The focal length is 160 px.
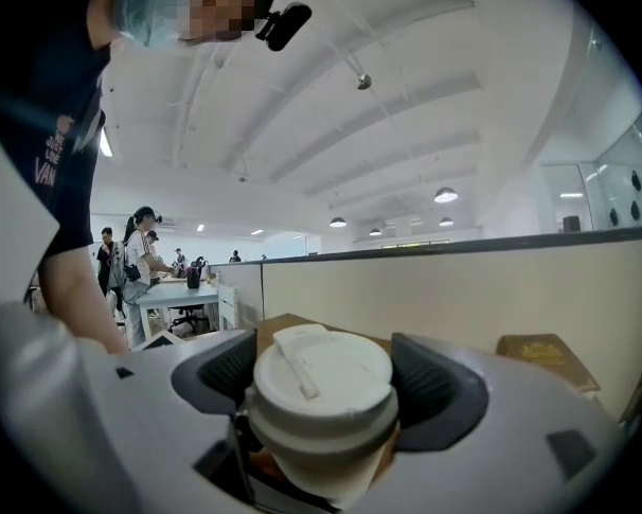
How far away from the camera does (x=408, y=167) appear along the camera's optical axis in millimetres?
3510

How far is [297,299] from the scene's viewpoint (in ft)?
2.443

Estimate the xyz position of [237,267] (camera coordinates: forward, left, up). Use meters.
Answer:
(1.215, 0.676, -0.088)

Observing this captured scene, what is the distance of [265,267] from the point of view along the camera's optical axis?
943 millimetres

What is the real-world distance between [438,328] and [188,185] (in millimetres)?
5057

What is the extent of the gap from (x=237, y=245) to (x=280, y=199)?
2.269 meters

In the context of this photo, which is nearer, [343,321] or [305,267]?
[343,321]

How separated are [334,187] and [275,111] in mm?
2863

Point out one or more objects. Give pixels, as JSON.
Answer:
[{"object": "lid", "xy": [322, 383]}]

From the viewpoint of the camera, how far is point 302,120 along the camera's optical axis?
241.4 centimetres

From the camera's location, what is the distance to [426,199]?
4.706m

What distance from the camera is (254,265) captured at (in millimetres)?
1025

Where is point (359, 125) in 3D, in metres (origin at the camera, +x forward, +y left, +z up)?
(2.507, -0.742, 2.526)

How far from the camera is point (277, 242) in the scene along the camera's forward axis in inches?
231.26

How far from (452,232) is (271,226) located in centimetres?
610.8

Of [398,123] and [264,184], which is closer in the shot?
[398,123]

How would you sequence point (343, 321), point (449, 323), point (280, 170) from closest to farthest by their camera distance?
1. point (449, 323)
2. point (343, 321)
3. point (280, 170)

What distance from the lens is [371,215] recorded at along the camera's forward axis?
19.442 ft
